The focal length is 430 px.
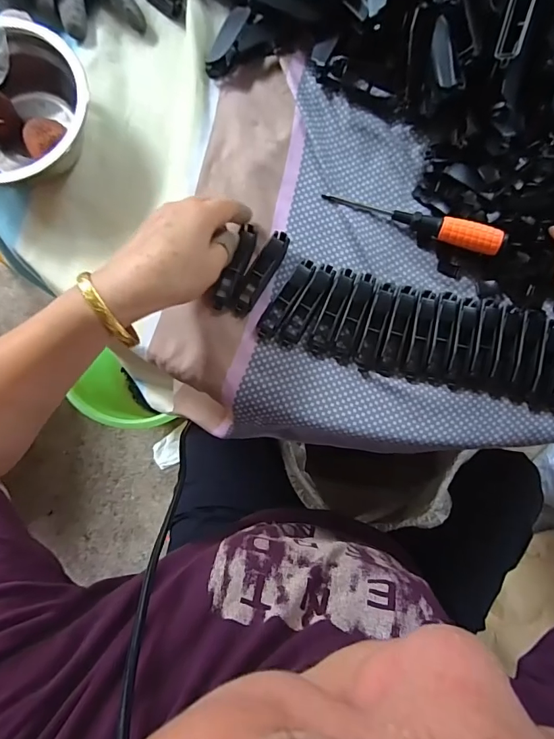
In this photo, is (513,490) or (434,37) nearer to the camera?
(434,37)

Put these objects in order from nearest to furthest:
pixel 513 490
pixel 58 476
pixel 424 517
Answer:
1. pixel 424 517
2. pixel 513 490
3. pixel 58 476

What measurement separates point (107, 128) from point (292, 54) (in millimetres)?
185

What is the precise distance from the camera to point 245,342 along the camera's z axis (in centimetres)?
36.9

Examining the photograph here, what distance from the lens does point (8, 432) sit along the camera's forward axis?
1.013 feet

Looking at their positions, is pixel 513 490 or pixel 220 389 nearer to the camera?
pixel 220 389

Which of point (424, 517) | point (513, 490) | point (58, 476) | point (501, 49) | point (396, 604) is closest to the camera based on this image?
point (396, 604)

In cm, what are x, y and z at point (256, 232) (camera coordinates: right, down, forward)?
(-1.7, -11.8, 38.6)

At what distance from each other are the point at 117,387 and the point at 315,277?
0.704 meters

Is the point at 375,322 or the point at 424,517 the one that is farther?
the point at 424,517

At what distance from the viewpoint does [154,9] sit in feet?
1.411

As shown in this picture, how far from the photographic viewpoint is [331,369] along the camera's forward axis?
14.50 inches

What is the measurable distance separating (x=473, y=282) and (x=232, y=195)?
22.7 cm

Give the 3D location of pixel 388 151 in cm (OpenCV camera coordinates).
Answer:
(10.2, -19.5, 39.9)

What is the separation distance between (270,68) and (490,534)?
64.0 centimetres

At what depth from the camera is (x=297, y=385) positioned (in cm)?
36.5

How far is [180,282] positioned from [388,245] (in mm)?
191

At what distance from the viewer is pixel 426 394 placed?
14.20 inches

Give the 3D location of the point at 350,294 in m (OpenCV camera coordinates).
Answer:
(0.062, -0.062, 0.364)

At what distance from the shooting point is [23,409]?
12.27 inches

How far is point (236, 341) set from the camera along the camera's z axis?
0.370m

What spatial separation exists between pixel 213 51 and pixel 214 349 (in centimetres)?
26.7

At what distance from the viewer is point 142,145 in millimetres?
409
